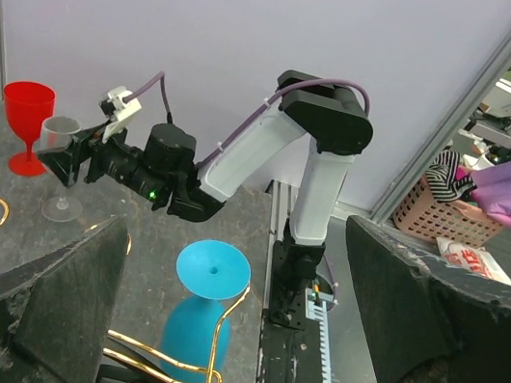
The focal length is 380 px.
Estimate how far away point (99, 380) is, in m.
0.308
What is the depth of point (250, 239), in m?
0.809
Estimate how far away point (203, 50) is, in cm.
81.4
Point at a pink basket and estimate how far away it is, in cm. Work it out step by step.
Position in the image: (428, 219)
Edges: (404, 199), (483, 243)
Span in pixels = sqrt((483 - 404)^2 + (243 - 199)^2) = 90 px
Physical span ≈ 23.4 cm
Depth = focal length * physical span / span in pixels = 380 * 23.4 / 90 = 98.8 cm
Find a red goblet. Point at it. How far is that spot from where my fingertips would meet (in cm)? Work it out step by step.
Where the fingertips would meet: pixel (234, 219), depth ≈ 14.9 cm
Red goblet: pixel (29, 99), depth ≈ 70.7 cm
Ahead = object depth - fingertip depth = 70.7 - 14.9 = 55.8 cm
Right of the fingertips ≈ -39.7 cm
Down from the fingertips ≈ -15.4 cm
Distance = sqrt(ahead^2 + right^2 + down^2) = sqrt(55.8^2 + (-39.7)^2 + (-15.4)^2) = 70.2 cm
